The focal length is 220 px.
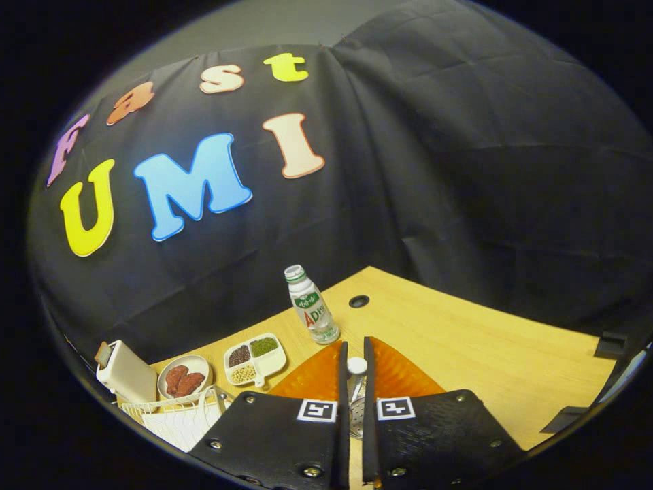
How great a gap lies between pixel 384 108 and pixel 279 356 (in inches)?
39.29

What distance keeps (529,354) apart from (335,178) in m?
0.854

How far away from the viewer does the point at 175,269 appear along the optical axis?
598mm

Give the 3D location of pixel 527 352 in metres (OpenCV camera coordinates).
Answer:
(0.325, 0.205, 0.210)

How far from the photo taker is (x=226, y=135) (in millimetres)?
639

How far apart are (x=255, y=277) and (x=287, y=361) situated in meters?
0.387

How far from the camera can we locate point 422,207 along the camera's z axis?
0.773m

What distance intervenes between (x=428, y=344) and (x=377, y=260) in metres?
0.601

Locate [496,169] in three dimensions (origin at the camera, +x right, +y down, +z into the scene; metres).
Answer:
(0.471, -0.258, 0.465)

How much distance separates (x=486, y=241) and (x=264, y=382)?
0.774m

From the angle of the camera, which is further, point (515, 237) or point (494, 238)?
point (494, 238)

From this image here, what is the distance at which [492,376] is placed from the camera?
0.210 meters

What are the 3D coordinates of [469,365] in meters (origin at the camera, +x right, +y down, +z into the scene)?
(0.226, 0.229, 0.257)

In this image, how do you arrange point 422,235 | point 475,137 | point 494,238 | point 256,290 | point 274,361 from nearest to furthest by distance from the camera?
point 274,361
point 475,137
point 494,238
point 256,290
point 422,235

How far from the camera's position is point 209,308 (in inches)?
25.83

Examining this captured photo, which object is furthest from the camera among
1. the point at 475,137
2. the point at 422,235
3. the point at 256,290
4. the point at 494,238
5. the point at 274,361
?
the point at 422,235

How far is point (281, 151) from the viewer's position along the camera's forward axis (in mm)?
739

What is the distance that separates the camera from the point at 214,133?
0.617m

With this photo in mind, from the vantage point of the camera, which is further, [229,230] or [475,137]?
[229,230]

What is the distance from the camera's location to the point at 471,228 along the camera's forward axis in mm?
630

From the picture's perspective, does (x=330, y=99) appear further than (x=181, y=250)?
Yes

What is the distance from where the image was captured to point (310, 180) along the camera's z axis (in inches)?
31.23

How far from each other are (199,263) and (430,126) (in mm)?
921
